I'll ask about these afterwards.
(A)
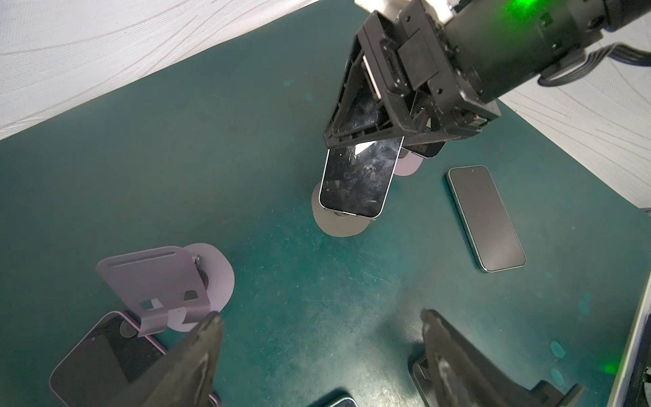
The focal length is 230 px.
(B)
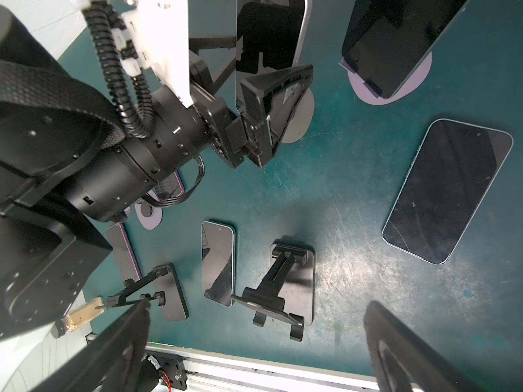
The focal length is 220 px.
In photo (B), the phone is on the right.
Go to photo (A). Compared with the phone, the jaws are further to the left in the image.
